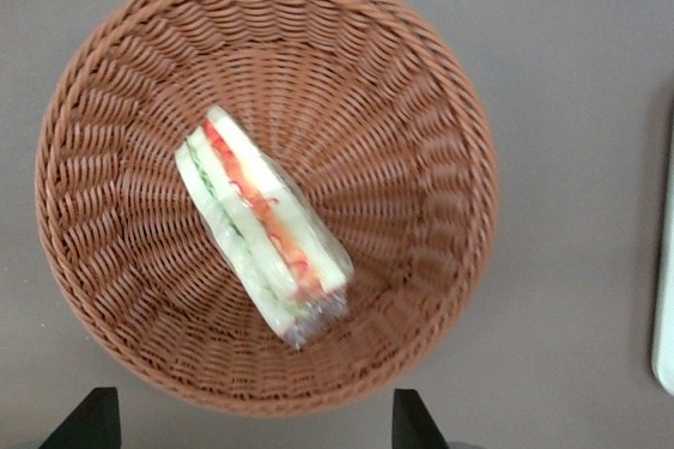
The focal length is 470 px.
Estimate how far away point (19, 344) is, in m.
0.37
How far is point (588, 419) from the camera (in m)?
0.40
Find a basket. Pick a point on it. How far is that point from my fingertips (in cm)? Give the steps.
Where the fingertips would meet: pixel (259, 395), depth ≈ 16.3 cm
Basket: pixel (332, 73), depth ≈ 31.4 cm
Forward = object depth − fingertip depth = 31.4 − 16.3 = 15.1 cm
Right of the fingertips ≈ 3.8 cm
Down from the fingertips ≈ -17.0 cm
Total distance = √(forward² + right² + down²) = √(15.1² + 3.8² + (-17.0)²) = 23.1 cm
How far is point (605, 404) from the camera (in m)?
0.39
